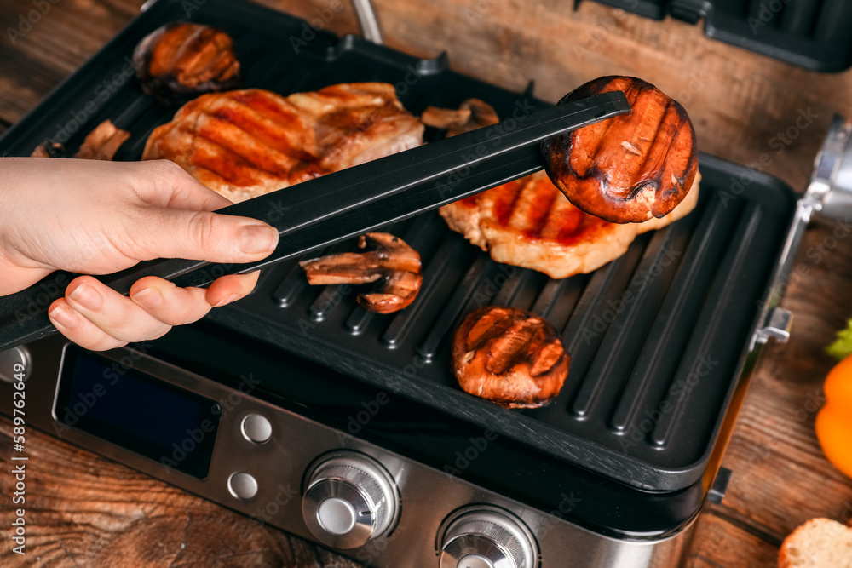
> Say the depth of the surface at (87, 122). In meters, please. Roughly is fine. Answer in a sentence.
The z-distance from the camera to the surface at (87, 122) is 0.60 m.
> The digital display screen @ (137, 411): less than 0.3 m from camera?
No
